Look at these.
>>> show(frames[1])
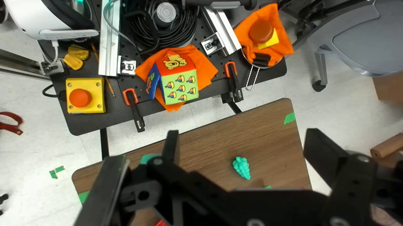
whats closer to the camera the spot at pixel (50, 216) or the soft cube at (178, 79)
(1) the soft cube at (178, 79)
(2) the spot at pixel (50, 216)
1
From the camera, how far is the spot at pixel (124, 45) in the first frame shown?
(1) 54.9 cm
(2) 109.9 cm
1
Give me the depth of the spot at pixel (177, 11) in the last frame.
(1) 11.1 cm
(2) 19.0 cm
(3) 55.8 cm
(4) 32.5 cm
3
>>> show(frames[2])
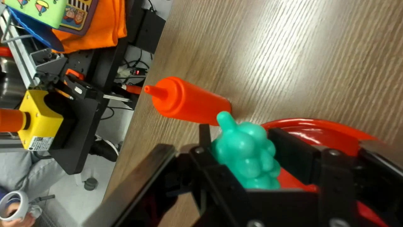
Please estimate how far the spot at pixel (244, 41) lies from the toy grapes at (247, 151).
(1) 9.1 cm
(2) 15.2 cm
2
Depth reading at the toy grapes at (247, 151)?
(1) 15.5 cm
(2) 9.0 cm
1
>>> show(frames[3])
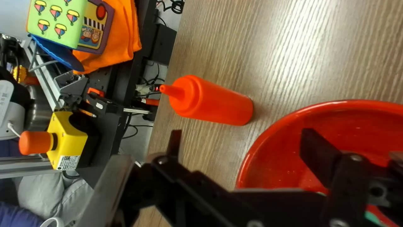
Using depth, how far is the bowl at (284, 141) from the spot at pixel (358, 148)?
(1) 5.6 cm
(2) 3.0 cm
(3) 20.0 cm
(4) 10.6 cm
1
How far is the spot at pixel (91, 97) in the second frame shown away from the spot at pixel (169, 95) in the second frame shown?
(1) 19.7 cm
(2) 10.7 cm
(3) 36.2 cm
1
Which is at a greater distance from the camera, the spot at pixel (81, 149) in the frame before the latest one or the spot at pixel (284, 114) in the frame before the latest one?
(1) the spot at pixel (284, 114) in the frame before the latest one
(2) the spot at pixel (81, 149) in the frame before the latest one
2
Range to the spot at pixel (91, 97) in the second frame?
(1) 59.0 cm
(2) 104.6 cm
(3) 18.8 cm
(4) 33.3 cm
4
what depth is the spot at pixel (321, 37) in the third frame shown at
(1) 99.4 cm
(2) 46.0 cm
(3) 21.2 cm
3
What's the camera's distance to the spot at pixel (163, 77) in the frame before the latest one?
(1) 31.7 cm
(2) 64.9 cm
1
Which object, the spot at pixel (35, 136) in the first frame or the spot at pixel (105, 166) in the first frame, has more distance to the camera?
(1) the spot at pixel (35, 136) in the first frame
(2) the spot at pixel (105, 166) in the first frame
1
